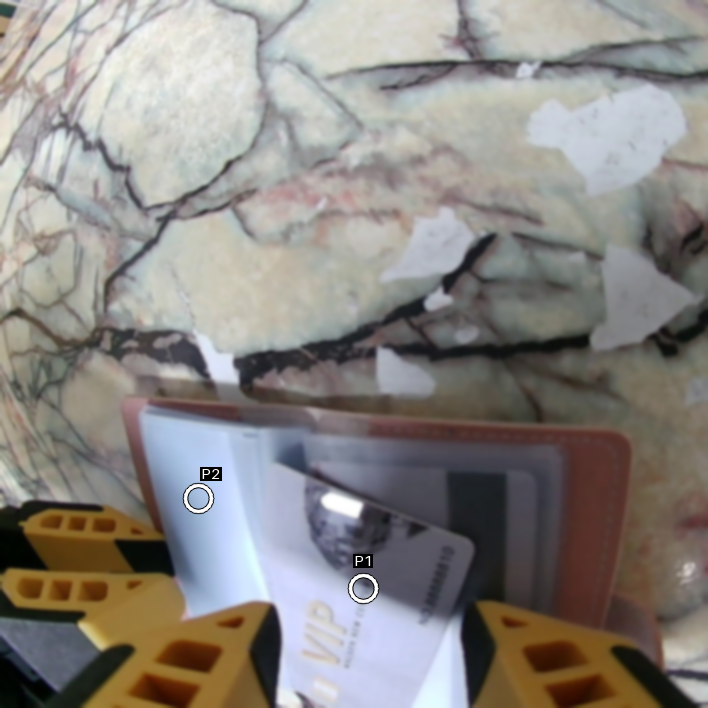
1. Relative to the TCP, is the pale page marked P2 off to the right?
no
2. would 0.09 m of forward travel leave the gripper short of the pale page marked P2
no
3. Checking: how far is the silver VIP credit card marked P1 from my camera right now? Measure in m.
0.111 m
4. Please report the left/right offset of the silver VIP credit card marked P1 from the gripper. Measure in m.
left 0.006 m
